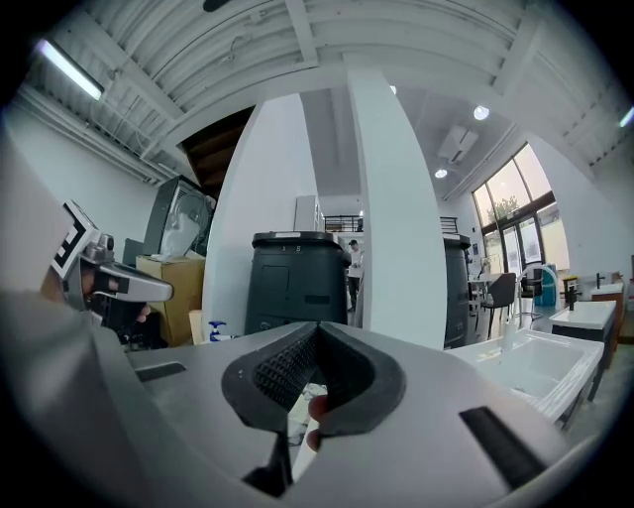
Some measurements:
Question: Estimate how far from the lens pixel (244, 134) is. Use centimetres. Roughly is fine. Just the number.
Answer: 94

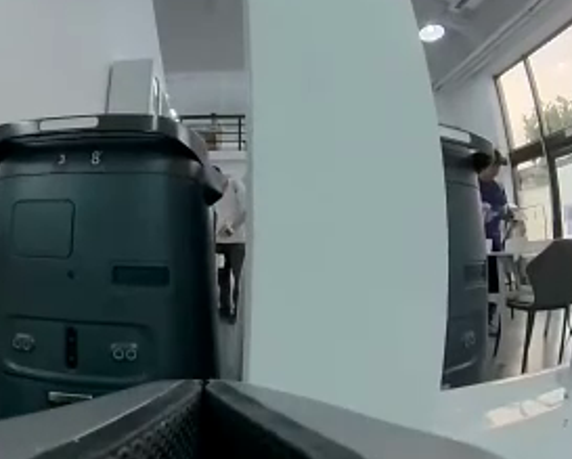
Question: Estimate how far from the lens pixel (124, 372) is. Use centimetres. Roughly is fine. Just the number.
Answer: 55

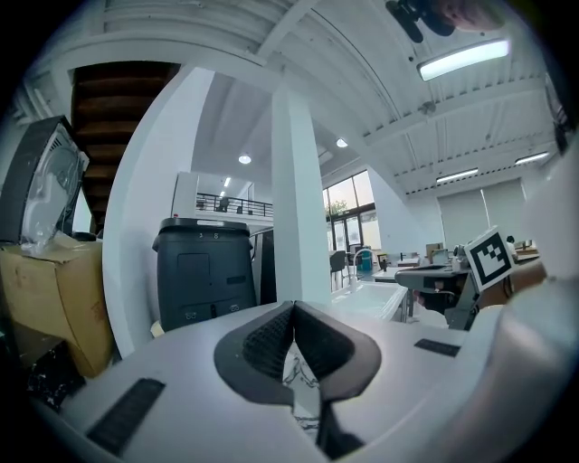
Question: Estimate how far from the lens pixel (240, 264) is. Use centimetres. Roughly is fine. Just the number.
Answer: 75

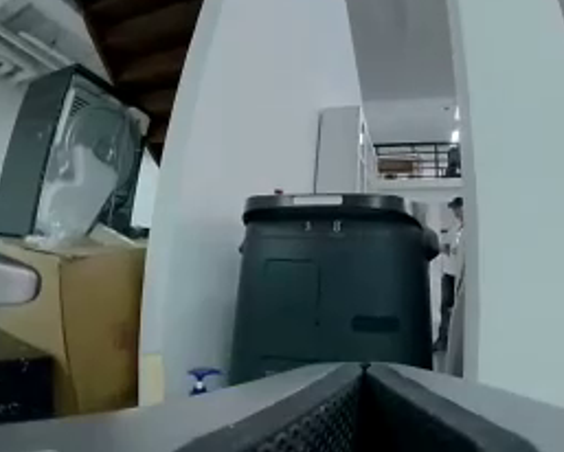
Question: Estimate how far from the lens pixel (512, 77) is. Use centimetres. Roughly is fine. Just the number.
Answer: 44

